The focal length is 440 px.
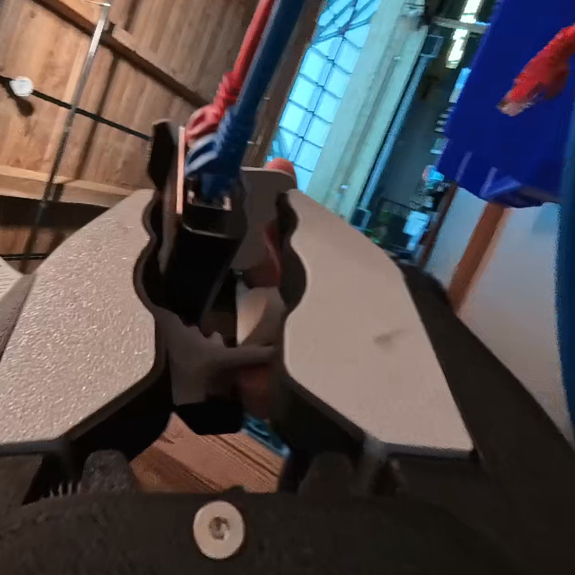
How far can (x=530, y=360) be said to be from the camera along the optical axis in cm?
32.9

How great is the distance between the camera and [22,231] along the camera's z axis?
318.4 centimetres

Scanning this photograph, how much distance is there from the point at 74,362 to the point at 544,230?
1.444 feet

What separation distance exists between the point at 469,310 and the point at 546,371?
323mm

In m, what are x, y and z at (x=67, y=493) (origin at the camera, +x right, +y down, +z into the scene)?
(-0.034, 0.030, 0.067)

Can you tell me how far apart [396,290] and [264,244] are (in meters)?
0.13

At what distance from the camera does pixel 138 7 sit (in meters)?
3.18

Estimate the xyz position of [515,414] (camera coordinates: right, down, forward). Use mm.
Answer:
(33, 18, 76)

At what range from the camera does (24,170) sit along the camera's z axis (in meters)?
2.82

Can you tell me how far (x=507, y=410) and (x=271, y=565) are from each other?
0.04 m

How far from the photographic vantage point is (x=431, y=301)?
9.4 cm

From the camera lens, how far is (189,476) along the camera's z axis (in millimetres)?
784

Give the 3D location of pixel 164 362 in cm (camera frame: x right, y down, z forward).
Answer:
(-2.1, 1.2, 7.5)

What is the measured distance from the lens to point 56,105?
9.525 feet

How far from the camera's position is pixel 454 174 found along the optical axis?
0.46 meters

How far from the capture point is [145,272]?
9.3cm
